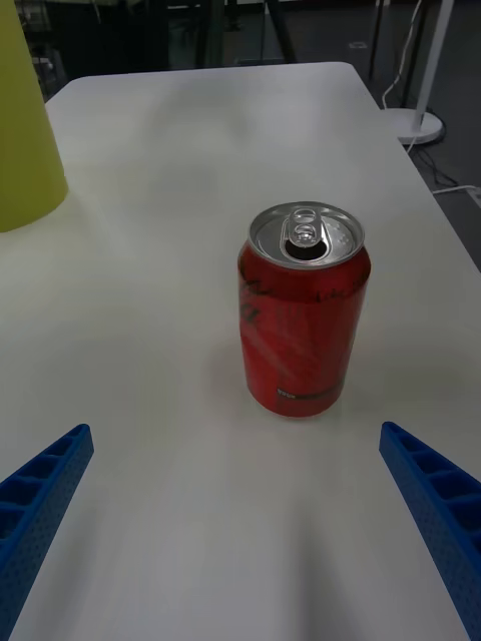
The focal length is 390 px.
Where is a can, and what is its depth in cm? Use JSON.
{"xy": [304, 315], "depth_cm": 18.5}
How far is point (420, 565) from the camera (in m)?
0.19
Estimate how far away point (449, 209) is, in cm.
190.4
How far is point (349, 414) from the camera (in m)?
0.26
